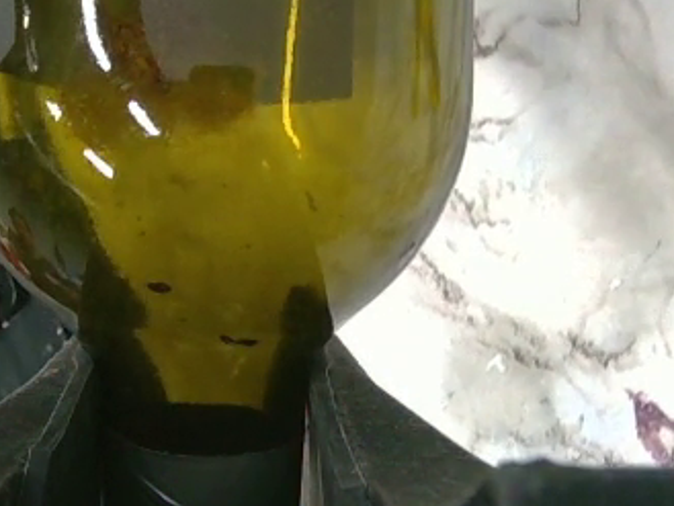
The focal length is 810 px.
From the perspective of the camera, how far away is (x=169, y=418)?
3.99 inches

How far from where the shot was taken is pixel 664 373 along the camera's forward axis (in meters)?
0.243

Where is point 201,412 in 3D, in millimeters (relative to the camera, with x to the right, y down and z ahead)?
(-17, 20, 101)

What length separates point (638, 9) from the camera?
0.786 ft

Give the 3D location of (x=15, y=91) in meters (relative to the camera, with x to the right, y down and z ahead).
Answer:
(-0.035, -0.018, 0.085)

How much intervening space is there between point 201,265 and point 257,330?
0.012 metres

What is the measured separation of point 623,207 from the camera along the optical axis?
0.808ft

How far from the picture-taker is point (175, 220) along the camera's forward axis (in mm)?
86

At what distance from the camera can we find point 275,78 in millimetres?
84

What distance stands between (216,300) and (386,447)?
0.98 inches

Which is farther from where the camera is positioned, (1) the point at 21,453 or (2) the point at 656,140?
(2) the point at 656,140

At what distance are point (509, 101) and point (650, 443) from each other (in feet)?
0.366

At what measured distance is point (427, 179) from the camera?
0.320 ft

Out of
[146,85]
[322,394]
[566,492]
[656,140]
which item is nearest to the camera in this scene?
[566,492]

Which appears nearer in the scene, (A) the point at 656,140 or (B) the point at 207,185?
(B) the point at 207,185

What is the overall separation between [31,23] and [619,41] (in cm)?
20.1

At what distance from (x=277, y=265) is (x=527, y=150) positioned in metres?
0.185

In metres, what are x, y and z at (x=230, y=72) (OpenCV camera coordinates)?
(-0.011, -0.019, 0.082)

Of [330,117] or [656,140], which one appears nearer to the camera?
[330,117]

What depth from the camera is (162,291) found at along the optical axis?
91 millimetres

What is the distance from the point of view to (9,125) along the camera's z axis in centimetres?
8.6

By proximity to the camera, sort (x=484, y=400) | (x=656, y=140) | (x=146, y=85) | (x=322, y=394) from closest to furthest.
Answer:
1. (x=146, y=85)
2. (x=322, y=394)
3. (x=656, y=140)
4. (x=484, y=400)

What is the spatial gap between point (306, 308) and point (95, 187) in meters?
0.029
